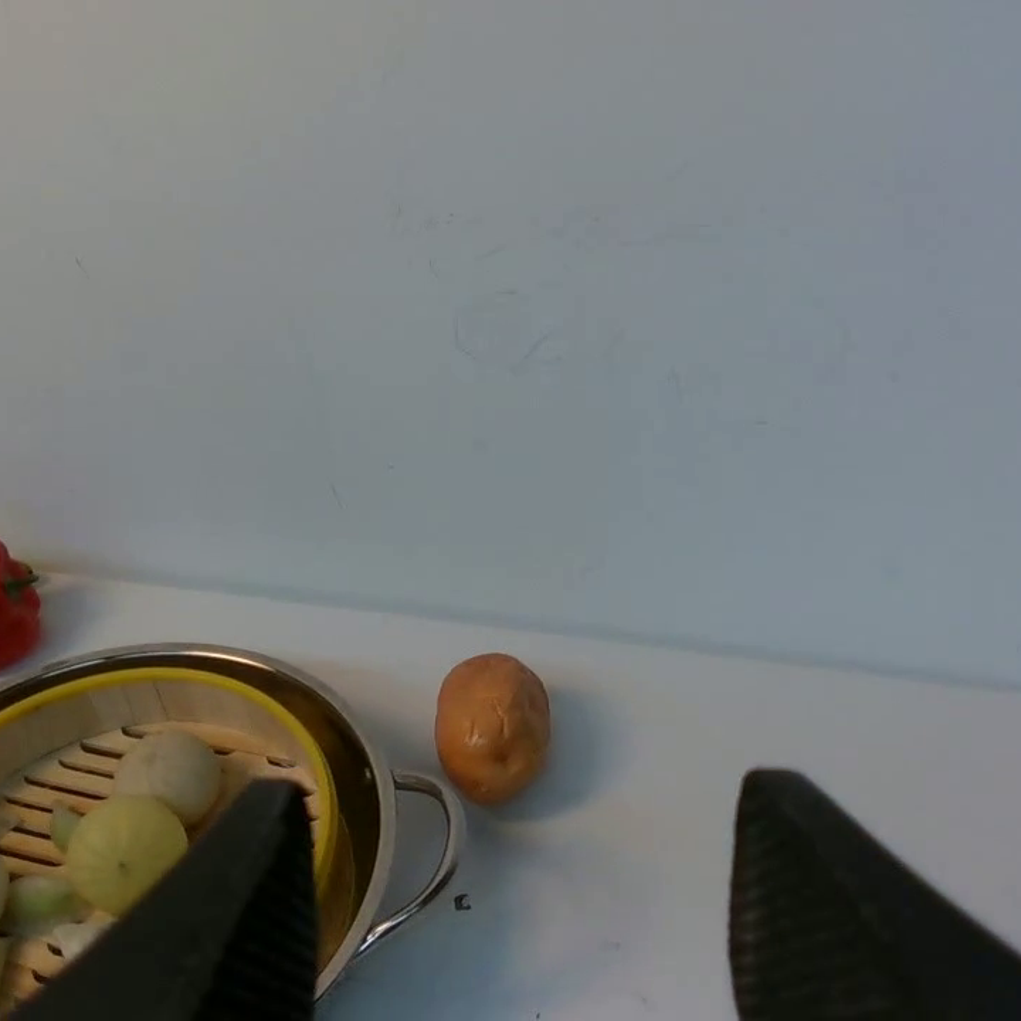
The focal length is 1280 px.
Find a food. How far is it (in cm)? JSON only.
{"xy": [489, 696], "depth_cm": 68.9}
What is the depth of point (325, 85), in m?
0.622
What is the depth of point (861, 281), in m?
0.614
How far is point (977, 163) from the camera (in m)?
0.565
